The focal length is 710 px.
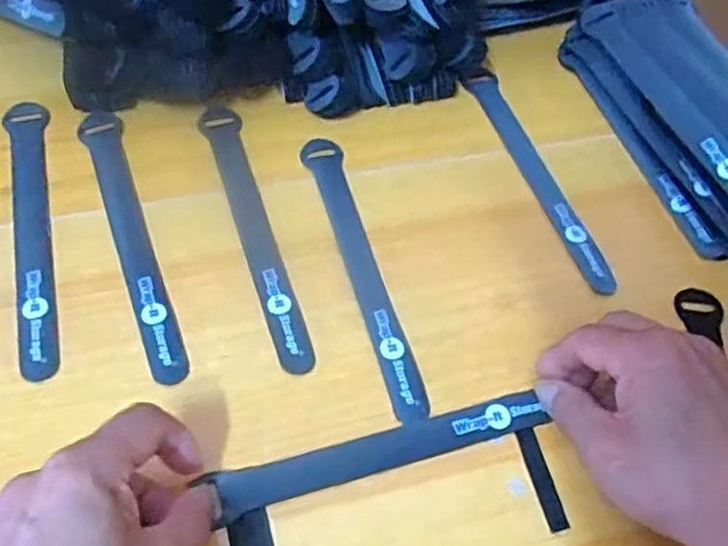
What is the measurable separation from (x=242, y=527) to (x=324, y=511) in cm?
3.8

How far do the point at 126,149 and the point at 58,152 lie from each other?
0.042 metres

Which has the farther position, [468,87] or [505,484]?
[468,87]

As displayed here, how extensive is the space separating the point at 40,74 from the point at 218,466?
0.304 m

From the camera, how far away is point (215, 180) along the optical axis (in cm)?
44.2

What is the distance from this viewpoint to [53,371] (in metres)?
0.366

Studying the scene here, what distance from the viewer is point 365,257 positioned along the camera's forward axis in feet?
1.365

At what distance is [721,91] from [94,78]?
0.397m

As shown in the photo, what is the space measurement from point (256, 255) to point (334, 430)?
0.117 m

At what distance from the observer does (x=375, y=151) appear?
45.8cm

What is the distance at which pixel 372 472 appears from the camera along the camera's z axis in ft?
1.150

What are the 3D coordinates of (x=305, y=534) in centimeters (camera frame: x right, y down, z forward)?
(-2.7, 12.2, 32.9)

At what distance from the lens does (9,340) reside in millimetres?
371

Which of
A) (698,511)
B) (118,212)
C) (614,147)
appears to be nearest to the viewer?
(698,511)

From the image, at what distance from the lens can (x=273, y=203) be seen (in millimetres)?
434

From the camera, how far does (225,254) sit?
1.357 feet

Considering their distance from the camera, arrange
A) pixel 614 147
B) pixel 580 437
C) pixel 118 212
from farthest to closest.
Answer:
pixel 614 147, pixel 118 212, pixel 580 437

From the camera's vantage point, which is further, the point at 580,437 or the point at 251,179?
the point at 251,179

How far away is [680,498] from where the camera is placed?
28.6cm

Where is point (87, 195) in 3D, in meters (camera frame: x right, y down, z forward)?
(-0.168, -0.047, 0.430)

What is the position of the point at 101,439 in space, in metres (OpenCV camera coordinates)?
(-0.101, 0.064, 0.272)

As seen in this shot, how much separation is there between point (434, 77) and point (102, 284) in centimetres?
25.3

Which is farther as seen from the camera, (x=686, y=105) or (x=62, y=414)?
(x=686, y=105)
